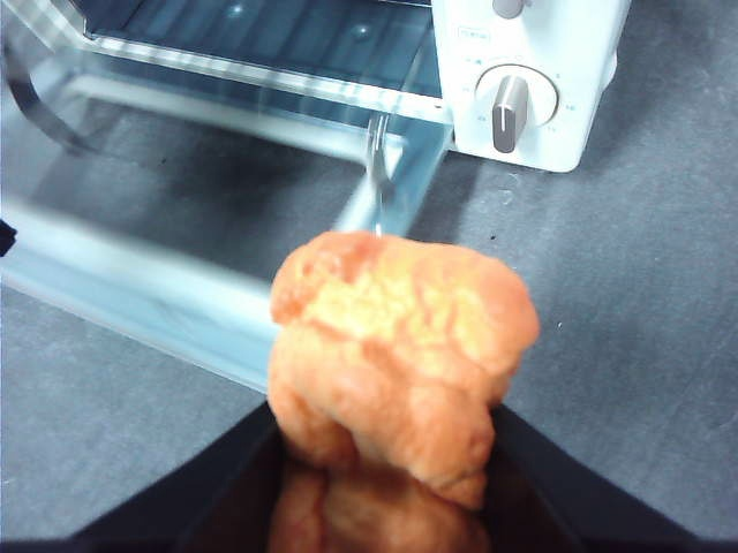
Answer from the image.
Tell me the distance from the camera to the spot at [329, 85]. Report lengths in mm. Answer in a sentence. The spot at [329, 85] sits 289 millimetres from the camera.
The bread near [398, 347] is how far from the camera, in mm? Answer in a sentence. The distance from the camera to the bread near [398, 347] is 88 millimetres.
the spot at [205, 468] further from lens than the spot at [197, 240] No.
Estimate how far from the lens the spot at [37, 169] is. Report lengths in mm. Answer in a sentence. The image puts the spot at [37, 169] at a depth of 381 millimetres.
Who is nearer to the camera, the spot at [351, 33] or the spot at [240, 476]? Answer in a sentence. In this photo, of the spot at [351, 33] and the spot at [240, 476], the one closer to the camera is the spot at [240, 476].
Give me the range from the camera to the spot at [135, 409]. Report lengths in mm. Answer in a sentence. From the viewpoint of this photo, the spot at [135, 409] is 293 millimetres away.
